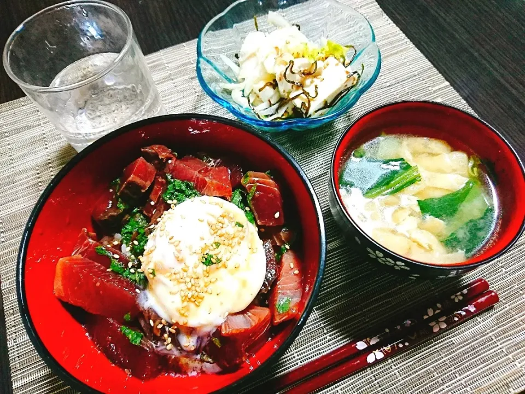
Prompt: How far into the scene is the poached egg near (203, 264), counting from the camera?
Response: Approx. 24.9 centimeters.

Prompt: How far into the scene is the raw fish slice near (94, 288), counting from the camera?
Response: Approx. 23.9 centimeters.

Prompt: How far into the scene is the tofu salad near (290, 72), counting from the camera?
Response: Approx. 30.2 centimeters.

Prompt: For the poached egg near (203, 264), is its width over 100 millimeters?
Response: No.

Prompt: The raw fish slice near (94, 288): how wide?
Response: Approx. 2.2 centimeters.

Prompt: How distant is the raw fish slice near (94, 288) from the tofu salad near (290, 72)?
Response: Approx. 16.0 centimeters.

